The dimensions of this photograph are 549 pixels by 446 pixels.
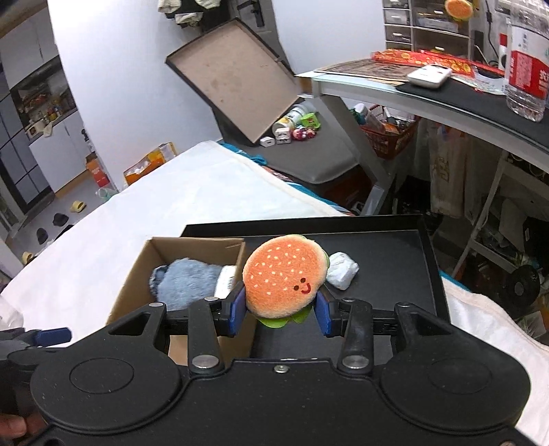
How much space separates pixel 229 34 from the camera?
2.191ft

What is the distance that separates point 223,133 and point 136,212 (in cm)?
36.4

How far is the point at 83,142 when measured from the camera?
1803mm

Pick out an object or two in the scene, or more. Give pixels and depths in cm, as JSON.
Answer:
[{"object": "burger plush", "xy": [284, 277], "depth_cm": 11.8}, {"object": "black tray", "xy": [395, 247], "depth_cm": 33.9}]

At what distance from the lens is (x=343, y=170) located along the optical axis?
1.850ft

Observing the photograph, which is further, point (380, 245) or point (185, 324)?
point (380, 245)

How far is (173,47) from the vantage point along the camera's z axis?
1136mm

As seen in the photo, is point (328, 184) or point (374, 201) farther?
point (374, 201)

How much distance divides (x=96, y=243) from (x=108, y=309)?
23.2 cm

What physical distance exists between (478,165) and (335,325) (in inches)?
22.35

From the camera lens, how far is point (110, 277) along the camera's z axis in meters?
0.401

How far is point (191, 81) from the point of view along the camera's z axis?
60.7 cm

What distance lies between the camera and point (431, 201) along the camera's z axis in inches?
22.21

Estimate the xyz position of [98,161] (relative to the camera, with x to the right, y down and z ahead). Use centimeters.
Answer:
(-145.5, -52.0, 160.5)

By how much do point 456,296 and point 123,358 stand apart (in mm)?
341

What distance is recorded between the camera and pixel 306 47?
0.766 metres

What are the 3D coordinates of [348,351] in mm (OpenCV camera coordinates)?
(18, 34, 61)

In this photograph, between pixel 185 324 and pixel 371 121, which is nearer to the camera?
pixel 185 324
